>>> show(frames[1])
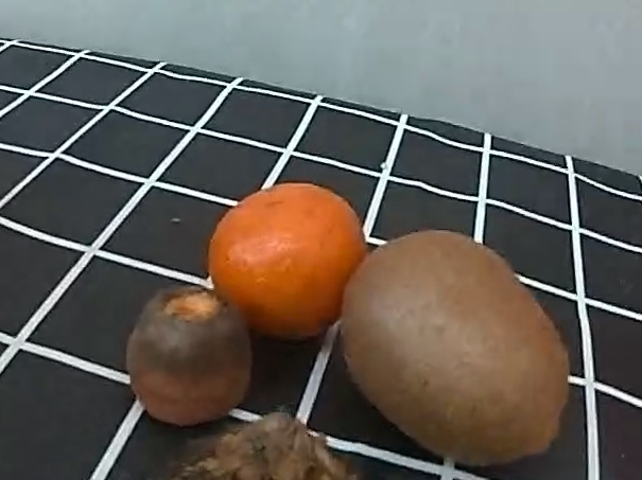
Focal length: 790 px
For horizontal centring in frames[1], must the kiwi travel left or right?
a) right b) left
b
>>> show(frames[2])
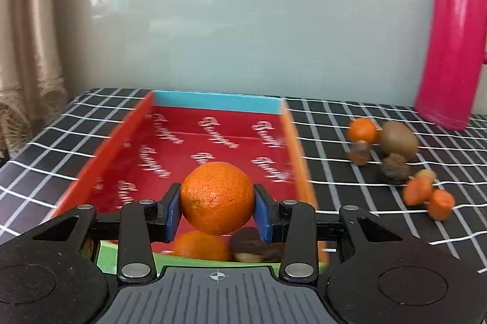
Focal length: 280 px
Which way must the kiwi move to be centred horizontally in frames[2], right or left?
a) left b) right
a
